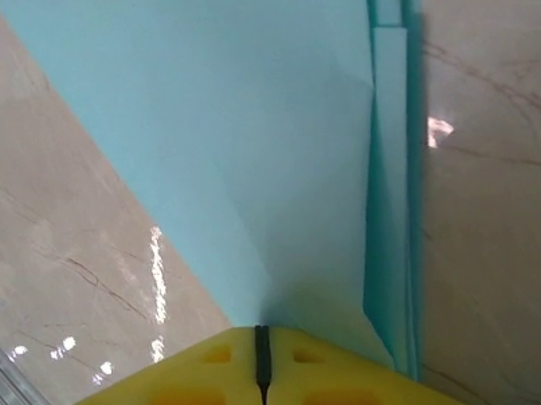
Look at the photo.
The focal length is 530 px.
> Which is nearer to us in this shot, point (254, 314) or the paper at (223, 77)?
The paper at (223, 77)
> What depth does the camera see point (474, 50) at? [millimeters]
53 millimeters
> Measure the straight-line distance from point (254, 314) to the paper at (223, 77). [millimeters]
42 millimeters
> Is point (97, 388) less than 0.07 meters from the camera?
No
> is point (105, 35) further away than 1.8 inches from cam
Yes
